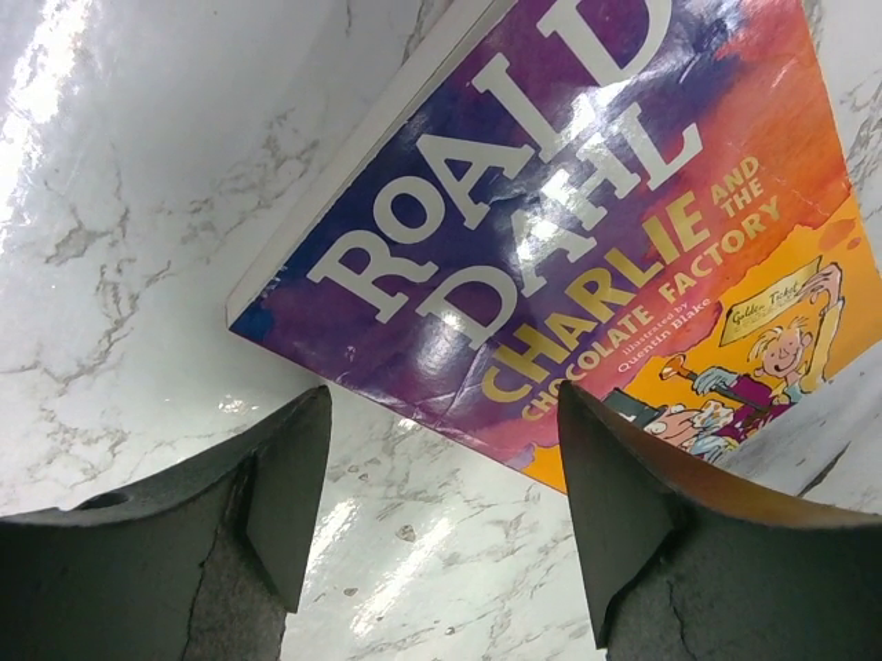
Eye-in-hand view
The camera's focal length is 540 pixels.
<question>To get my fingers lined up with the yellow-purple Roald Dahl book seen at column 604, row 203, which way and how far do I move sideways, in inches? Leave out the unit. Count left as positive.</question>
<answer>-1.5</answer>
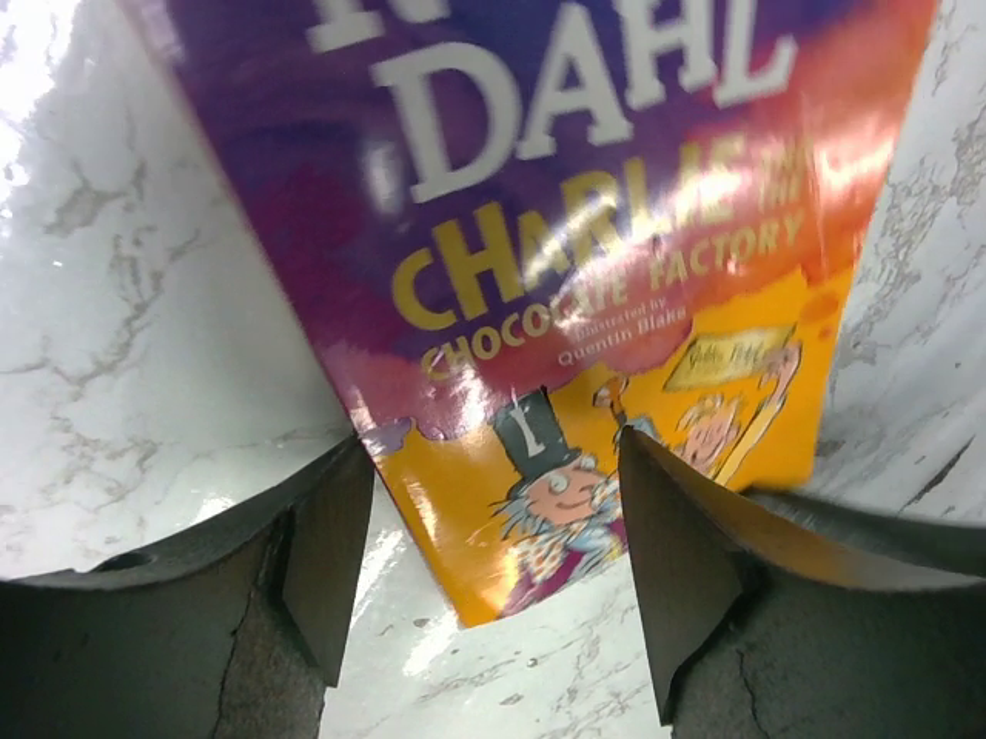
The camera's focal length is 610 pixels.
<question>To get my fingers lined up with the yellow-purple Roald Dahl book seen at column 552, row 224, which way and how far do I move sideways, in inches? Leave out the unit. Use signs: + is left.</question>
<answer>-0.4</answer>
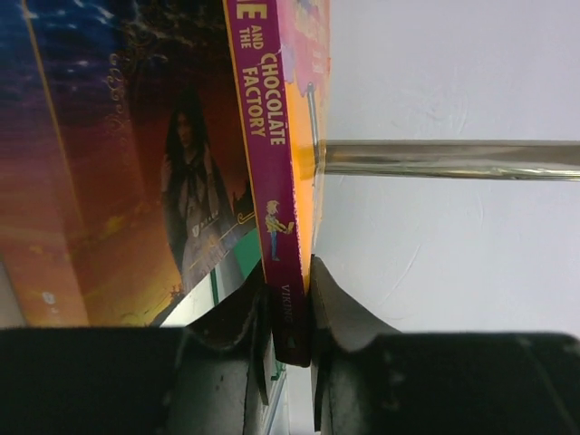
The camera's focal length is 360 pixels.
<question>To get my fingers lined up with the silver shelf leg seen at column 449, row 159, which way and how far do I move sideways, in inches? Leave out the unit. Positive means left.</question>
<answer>-4.1</answer>
